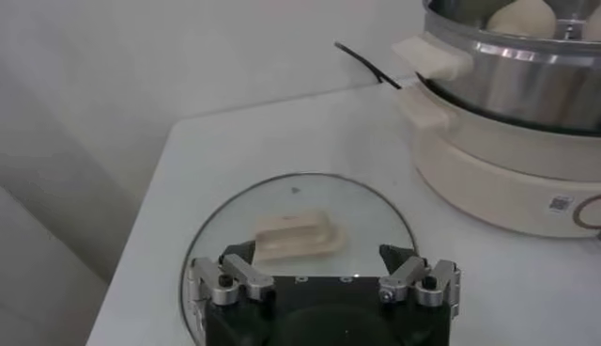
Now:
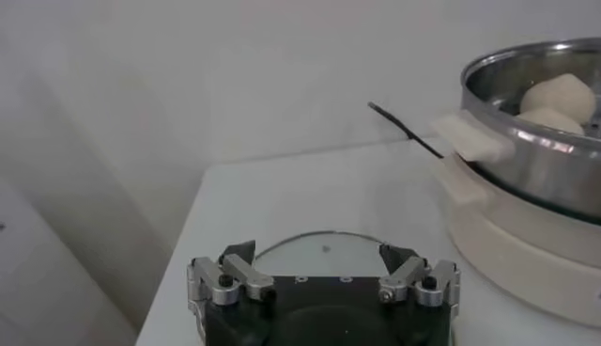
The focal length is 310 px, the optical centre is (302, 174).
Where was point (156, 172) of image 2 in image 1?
[115, 130]
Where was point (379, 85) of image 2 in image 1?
[345, 24]
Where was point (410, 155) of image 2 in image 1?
[379, 98]
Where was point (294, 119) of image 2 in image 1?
[258, 65]
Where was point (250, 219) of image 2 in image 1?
[217, 169]
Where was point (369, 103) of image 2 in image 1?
[335, 43]
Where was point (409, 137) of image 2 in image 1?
[377, 78]
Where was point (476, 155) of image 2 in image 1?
[433, 72]
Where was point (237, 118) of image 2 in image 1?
[196, 67]
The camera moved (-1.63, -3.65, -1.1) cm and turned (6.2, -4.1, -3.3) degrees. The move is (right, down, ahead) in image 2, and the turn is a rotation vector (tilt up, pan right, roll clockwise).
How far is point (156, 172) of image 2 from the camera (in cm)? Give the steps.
In image 1: (115, 130)
Lens distortion: small
Without the rotation = (115, 130) rotated by (-6.2, 4.1, 3.3) degrees = (148, 155)
Disparity in y = 155 - 172 = -17 px
Pixels from centre = 155 - 174 = -19 px
Depth = (focal length × move down - pixels from centre × move ahead) / disparity = (310 × (-3.65) - (-19) × (-1.1)) / (-17) = (-1131.5 - 20.9) / (-17) = -1152.4 / (-17) = 67.8 cm
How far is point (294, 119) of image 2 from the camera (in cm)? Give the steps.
In image 1: (258, 65)
Lens distortion: small
Without the rotation = (258, 65) rotated by (-6.2, 4.1, 3.3) degrees = (287, 100)
Disparity in y = 100 - 119 = -19 px
Pixels from centre = 100 - 174 = -74 px
Depth = (focal length × move down - pixels from centre × move ahead) / disparity = (310 × (-3.65) - (-74) × (-1.1)) / (-19) = (-1131.5 - 81.4) / (-19) = -1212.9 / (-19) = 63.8 cm
